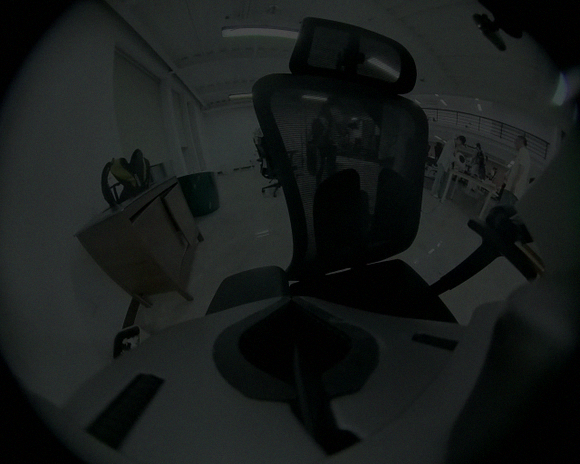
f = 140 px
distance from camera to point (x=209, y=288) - 928mm
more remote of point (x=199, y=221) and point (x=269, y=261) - point (x=199, y=221)
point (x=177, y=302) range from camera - 806mm
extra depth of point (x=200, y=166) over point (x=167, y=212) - 2725mm
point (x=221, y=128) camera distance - 3964mm
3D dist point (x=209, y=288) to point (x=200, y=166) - 4161mm
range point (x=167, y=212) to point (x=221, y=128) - 5010mm
